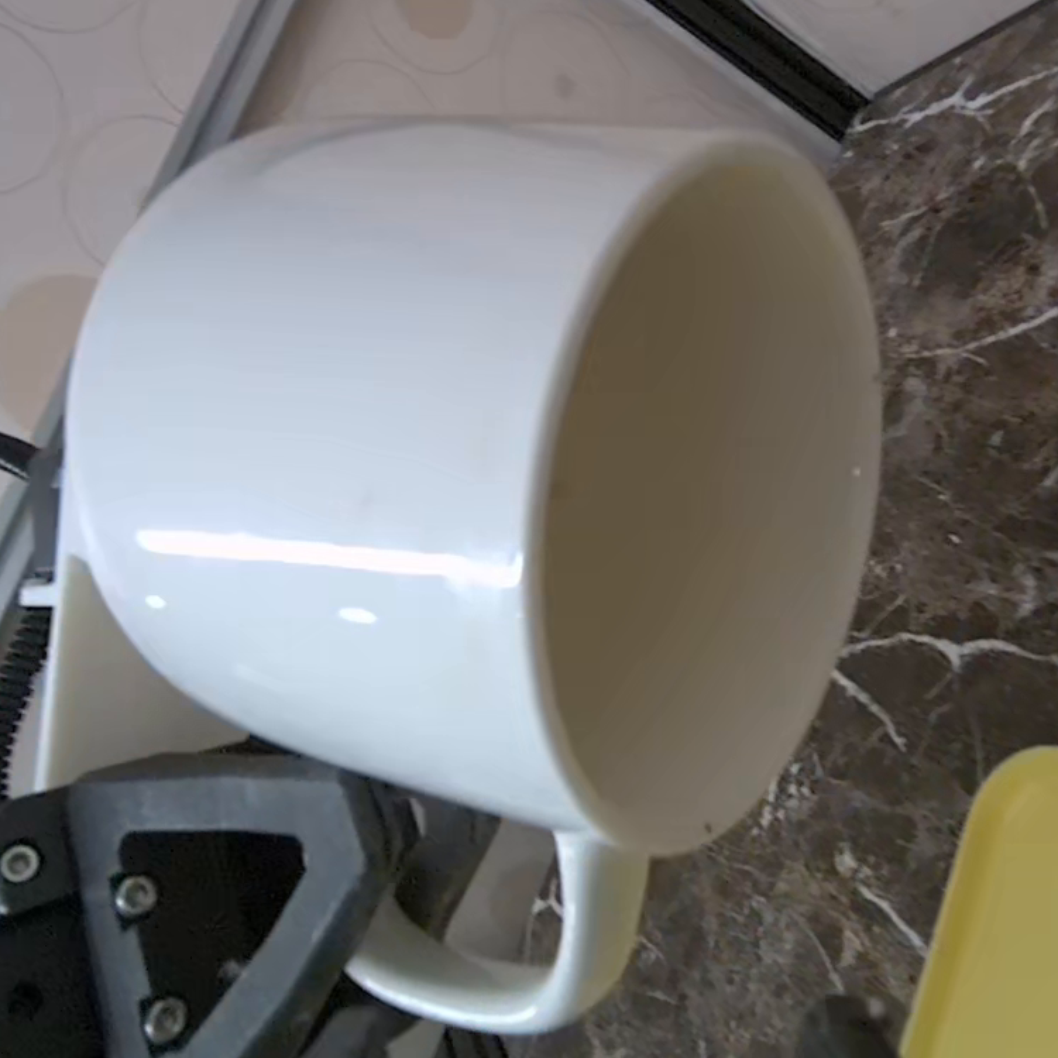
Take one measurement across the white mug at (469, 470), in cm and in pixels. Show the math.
Real size ~ 12.2 cm
Opposite edges: (444, 1022), (486, 123)
Size in pixels = sqrt((486 - 444)**2 + (1022 - 123)**2) = 900 px
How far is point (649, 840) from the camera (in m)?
0.11
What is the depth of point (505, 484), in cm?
9.0
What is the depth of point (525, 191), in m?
0.10
